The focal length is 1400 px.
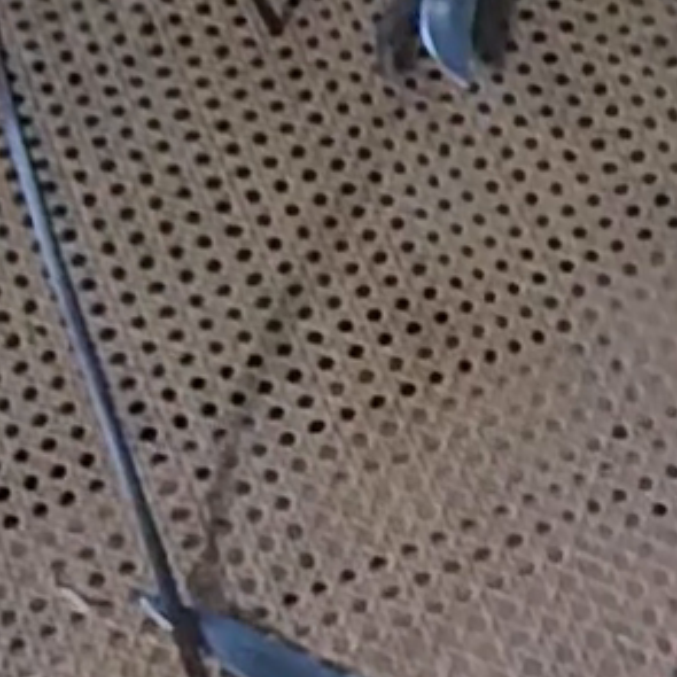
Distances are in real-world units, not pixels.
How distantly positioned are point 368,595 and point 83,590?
0.368 feet

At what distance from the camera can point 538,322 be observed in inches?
22.94

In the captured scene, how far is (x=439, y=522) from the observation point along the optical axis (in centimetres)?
55.5

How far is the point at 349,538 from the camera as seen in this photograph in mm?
557

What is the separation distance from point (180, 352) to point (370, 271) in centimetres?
8.7

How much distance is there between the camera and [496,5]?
63.8 centimetres

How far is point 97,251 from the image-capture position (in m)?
0.62

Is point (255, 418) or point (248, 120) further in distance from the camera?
point (248, 120)

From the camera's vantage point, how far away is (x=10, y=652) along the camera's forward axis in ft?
1.81

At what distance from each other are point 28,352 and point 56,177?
83 millimetres

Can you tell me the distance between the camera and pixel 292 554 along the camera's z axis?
556 mm

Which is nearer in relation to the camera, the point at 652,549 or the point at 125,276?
the point at 652,549

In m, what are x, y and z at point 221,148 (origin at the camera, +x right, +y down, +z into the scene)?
(-0.051, -0.084, 0.633)

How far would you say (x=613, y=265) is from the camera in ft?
1.93

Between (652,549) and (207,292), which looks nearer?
(652,549)

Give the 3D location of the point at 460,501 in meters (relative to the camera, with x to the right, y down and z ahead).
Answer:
(0.049, 0.065, 0.557)

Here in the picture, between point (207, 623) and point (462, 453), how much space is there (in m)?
0.12

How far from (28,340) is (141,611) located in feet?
0.43

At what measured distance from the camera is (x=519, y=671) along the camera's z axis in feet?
1.73

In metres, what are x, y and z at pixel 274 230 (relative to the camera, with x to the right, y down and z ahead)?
(-0.027, -0.047, 0.615)

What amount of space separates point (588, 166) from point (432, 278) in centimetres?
8.6
